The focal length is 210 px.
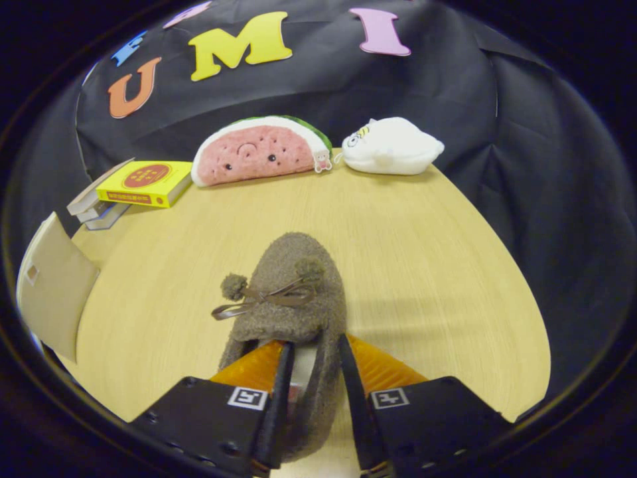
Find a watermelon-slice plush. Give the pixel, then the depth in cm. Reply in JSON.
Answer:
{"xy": [255, 151], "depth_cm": 36.5}

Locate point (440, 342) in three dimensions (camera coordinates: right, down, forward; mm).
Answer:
(114, 112, 153)

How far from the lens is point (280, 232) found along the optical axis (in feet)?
0.973

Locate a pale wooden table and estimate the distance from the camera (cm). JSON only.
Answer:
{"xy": [425, 265], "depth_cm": 23.3}

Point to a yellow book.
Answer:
(146, 182)

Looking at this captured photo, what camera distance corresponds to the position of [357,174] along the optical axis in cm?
43.4

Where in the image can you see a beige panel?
[56, 285]

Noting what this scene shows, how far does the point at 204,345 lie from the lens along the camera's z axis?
6.29 inches

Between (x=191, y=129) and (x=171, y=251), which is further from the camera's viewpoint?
(x=191, y=129)

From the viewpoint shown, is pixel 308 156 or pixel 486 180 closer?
pixel 308 156

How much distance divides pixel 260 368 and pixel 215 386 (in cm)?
3.3

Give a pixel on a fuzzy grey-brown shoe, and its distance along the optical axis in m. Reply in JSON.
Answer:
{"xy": [292, 292], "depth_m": 0.144}

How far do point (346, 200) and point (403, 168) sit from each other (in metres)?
0.139

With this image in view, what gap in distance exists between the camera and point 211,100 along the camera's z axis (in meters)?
0.498

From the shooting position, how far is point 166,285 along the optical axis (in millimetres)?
219

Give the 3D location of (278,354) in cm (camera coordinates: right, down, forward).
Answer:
(-2.5, 7.9, 10.8)

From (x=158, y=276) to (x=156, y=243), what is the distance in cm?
9.5

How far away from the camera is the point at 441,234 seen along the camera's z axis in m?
0.277

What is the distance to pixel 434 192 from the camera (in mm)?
376

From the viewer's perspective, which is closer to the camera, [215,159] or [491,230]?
[491,230]

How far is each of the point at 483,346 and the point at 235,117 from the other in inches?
33.39

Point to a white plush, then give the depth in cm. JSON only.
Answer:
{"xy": [391, 147], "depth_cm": 33.3}

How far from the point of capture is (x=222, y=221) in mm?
326
